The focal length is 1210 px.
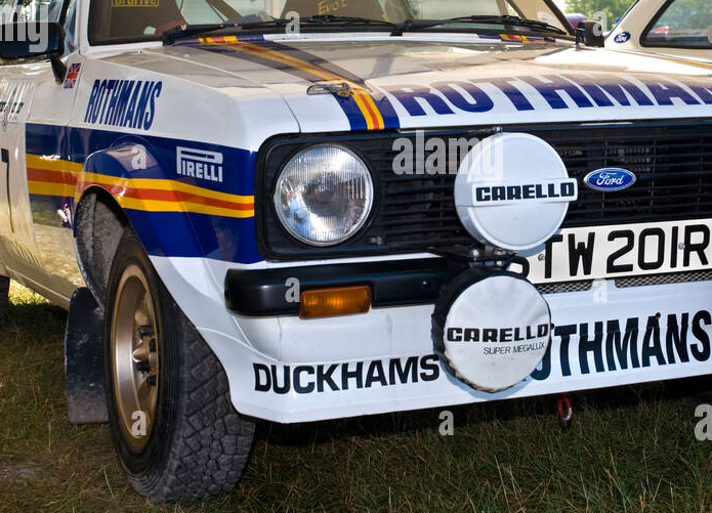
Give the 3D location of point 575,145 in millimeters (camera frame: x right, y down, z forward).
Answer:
(508, -256, 2762)

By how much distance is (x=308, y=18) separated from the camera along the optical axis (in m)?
3.65

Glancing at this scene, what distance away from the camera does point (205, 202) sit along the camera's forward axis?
2680 mm

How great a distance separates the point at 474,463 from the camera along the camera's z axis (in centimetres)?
340

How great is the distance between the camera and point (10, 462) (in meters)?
3.73

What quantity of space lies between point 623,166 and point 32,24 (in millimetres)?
1888

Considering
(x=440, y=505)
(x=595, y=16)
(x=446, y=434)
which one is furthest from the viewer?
(x=595, y=16)

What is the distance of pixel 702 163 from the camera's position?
9.54 ft

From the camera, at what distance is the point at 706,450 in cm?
349

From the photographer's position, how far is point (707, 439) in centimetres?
359

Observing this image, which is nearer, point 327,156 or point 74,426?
point 327,156

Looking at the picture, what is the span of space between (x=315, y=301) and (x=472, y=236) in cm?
38

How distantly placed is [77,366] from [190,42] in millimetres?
973

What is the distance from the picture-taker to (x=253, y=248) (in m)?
2.57

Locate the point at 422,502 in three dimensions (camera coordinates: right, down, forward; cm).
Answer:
(17, 63, 313)

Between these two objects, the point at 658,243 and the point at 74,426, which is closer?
the point at 658,243

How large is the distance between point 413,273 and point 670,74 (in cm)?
100

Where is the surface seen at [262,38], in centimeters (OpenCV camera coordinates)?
(-27, -64, 352)

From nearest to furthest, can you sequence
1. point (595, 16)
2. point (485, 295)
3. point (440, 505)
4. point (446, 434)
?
1. point (485, 295)
2. point (440, 505)
3. point (446, 434)
4. point (595, 16)

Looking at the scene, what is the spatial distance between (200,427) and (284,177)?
744 millimetres

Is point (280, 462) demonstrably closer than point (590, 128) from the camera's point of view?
No

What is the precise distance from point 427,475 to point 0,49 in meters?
1.88

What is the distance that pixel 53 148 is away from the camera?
3678 mm
